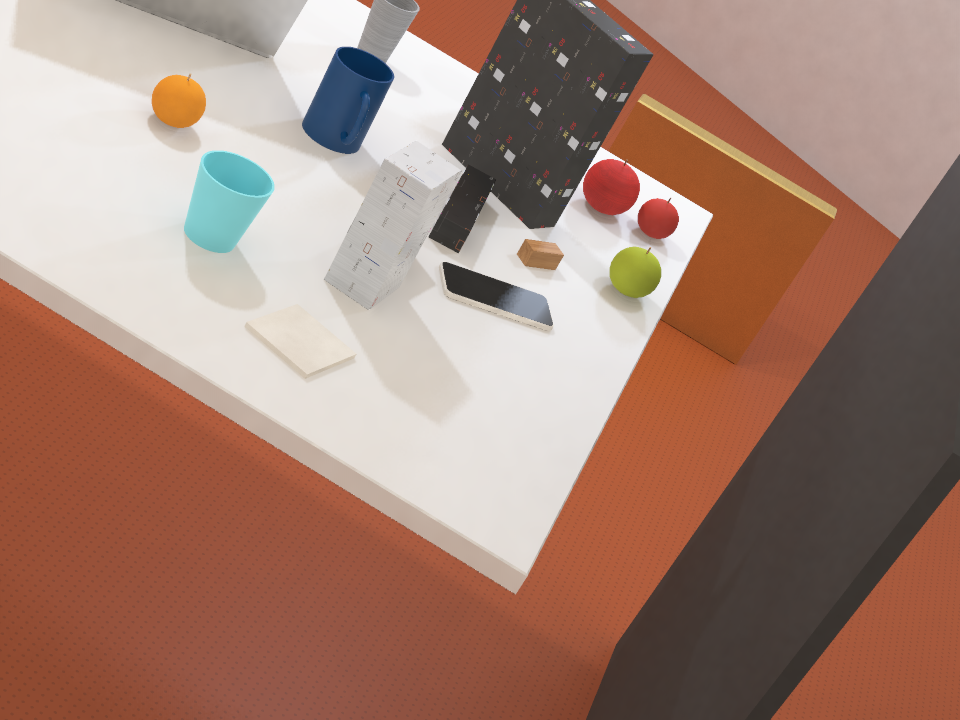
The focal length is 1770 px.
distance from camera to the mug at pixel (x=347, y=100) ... 2.31 meters
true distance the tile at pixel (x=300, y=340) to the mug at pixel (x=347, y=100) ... 0.49 meters
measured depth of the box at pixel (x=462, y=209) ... 2.31 meters
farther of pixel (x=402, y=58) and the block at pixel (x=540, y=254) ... pixel (x=402, y=58)
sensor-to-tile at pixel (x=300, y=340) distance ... 1.94 meters
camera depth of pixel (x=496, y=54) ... 2.44 meters
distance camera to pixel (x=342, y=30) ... 2.68 meters
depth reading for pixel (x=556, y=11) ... 2.36 meters
